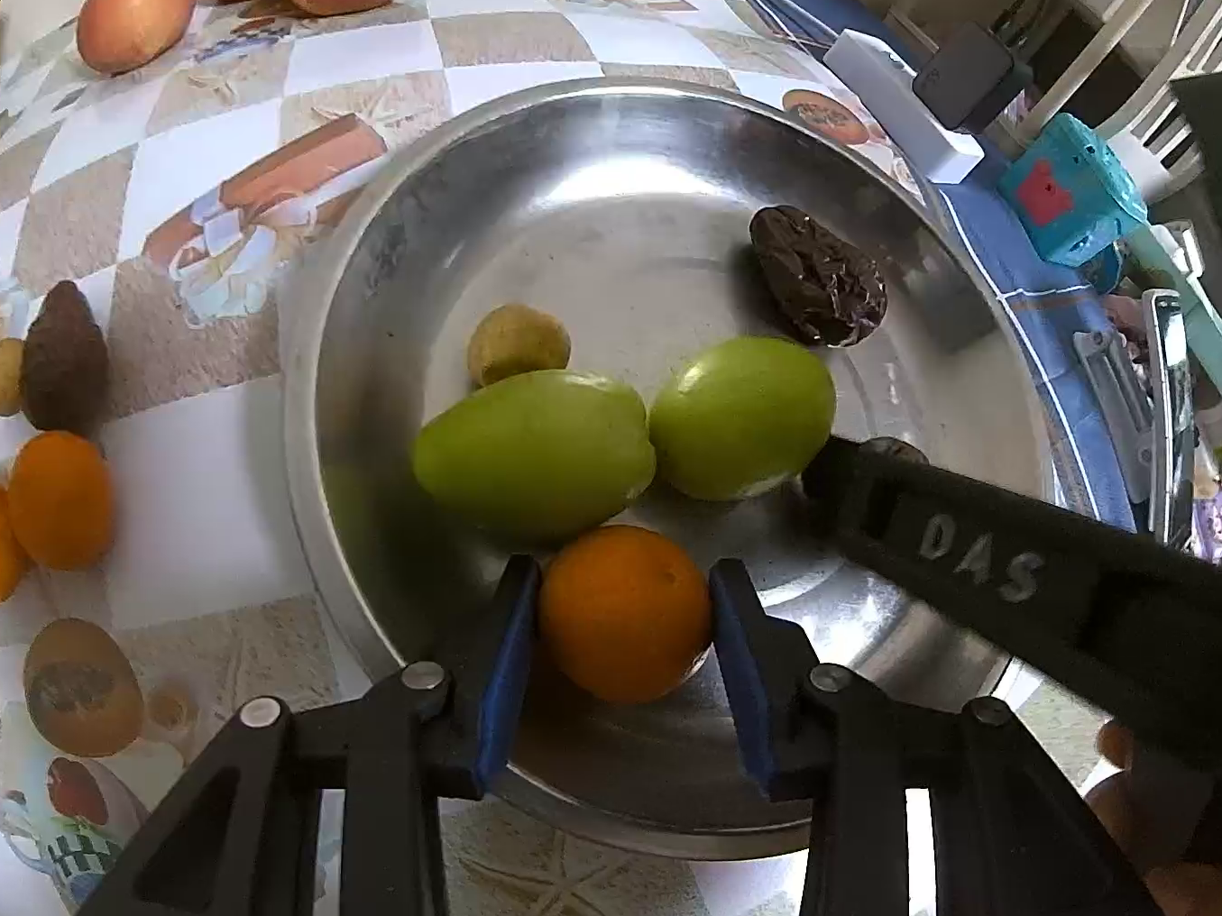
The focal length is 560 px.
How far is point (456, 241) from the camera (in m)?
0.148
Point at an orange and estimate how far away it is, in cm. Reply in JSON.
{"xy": [624, 611], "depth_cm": 9.9}
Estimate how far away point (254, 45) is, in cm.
17.3
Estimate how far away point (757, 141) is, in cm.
18.3
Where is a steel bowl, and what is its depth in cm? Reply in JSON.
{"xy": [604, 205], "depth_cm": 17.7}
